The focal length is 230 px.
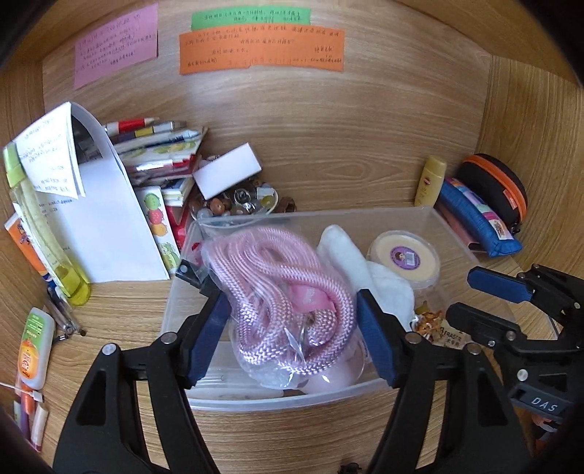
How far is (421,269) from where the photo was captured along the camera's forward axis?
16.5 centimetres

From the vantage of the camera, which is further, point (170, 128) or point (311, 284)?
point (170, 128)

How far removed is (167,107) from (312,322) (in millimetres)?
298

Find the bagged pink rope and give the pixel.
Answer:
[288, 303]

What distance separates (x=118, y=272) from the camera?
0.215 m

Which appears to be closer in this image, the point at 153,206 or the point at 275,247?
the point at 275,247

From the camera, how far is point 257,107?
25.3cm

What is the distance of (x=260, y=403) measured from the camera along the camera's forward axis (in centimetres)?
8.6

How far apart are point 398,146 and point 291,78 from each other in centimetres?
19.9

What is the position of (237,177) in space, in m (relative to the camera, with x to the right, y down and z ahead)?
(-0.060, -0.063, 0.231)

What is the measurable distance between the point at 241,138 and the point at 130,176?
6.16 inches

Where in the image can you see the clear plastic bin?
(277, 401)

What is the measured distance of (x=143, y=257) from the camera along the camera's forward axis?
0.691ft

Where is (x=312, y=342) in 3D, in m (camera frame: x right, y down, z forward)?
(0.009, 0.048, 0.093)

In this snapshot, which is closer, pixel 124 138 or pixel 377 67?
pixel 124 138

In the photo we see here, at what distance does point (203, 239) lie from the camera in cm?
20.0

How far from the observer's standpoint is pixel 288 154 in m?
0.301

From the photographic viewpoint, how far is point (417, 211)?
224mm

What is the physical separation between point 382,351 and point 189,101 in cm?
31.4
